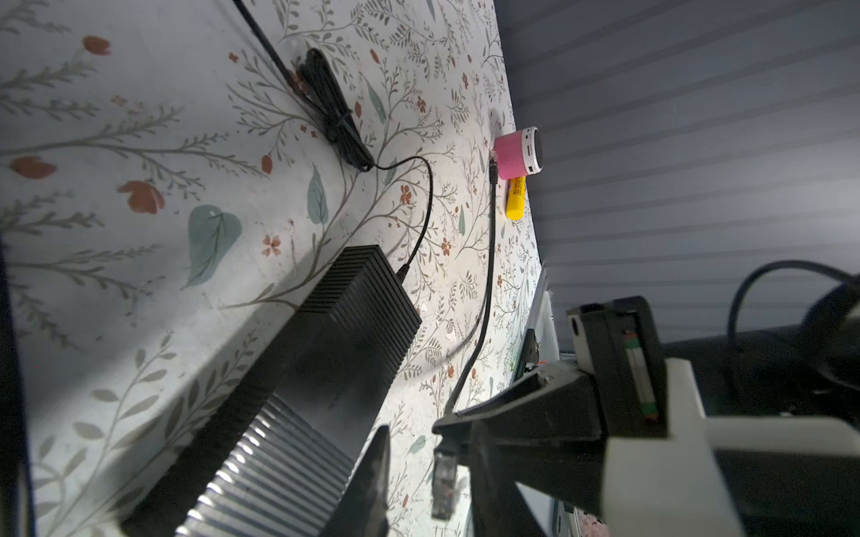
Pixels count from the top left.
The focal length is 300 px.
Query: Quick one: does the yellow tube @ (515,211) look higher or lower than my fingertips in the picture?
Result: Higher
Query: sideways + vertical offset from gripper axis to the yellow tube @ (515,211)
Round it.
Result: Right by 0.14 m / down by 0.05 m
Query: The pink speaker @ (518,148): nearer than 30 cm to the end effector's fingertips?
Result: Nope
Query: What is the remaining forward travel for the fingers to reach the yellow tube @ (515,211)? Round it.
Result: Roughly 0.39 m
